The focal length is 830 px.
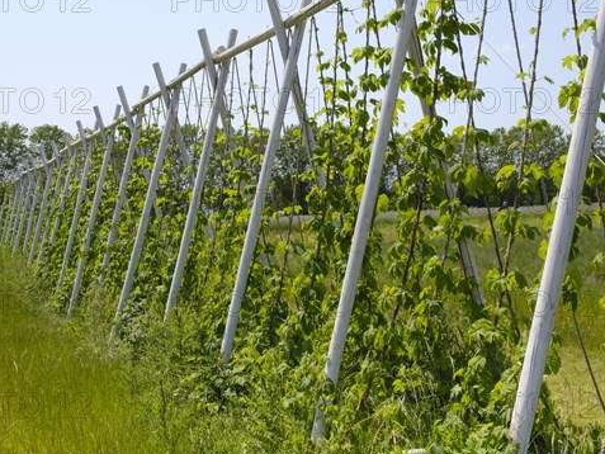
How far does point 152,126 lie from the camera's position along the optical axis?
886 centimetres

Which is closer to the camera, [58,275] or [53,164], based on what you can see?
[58,275]

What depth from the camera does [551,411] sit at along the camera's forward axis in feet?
10.3

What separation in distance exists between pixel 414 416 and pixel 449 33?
67.1 inches

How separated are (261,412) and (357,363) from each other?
1.96ft

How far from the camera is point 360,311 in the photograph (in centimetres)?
416

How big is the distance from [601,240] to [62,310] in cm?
929

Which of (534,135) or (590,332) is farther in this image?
(590,332)

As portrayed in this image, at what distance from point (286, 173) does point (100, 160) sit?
194 inches

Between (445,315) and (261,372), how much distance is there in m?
1.14

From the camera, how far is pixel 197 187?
243 inches

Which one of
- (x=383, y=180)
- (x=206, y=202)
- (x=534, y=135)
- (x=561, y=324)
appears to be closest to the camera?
(x=534, y=135)

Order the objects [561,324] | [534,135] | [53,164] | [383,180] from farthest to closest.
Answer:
[53,164], [561,324], [383,180], [534,135]

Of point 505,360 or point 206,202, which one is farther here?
point 206,202

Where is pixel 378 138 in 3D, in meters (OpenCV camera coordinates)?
(0.34, -0.39, 3.71)

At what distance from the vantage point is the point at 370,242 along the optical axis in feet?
14.0

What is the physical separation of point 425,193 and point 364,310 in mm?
807

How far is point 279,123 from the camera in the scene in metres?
4.83

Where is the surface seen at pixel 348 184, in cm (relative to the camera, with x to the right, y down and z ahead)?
(24, -22, 430)

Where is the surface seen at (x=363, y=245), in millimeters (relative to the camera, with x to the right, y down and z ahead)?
(276, 83, 3754)

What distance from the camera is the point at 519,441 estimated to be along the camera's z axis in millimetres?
2789

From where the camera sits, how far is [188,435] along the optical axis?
13.1 ft

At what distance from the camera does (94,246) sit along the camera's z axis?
972cm
